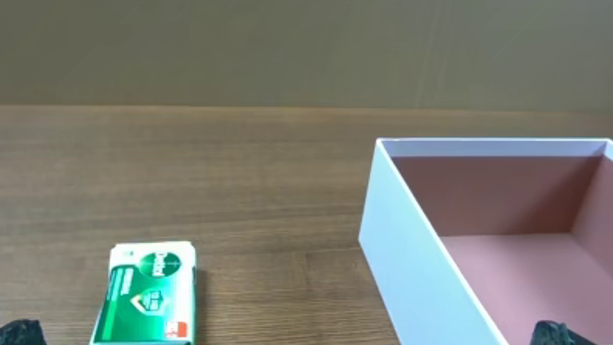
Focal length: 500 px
**From where the camera is, is point (19, 8) the more distant one compared to point (491, 259)? Answer yes or no.**
yes

**How far back is point (609, 118) relative to point (152, 274), as seen by the camera, in millimetres? A rough figure will do.**
372

**What depth does the camera see point (424, 291) at, in millimetres? A rough figure will do.**
284

**Distance of point (19, 8) relative to point (423, 155), in millimetres? A rough figure will do.**
449

**If you measured straight from point (609, 118) to point (381, 229) with a ruler, what would you get, in millimetres? A rough figure will do.**
499

**What is the distance between the camera and point (423, 155), in millimetres? A rough figure will do.**
375

**Distance, point (491, 259) to point (424, 291), in millimetres? A rough figure will do.**
144

**For this image, determine the depth of point (381, 229). [millimetres] A rough figure will do.**
356

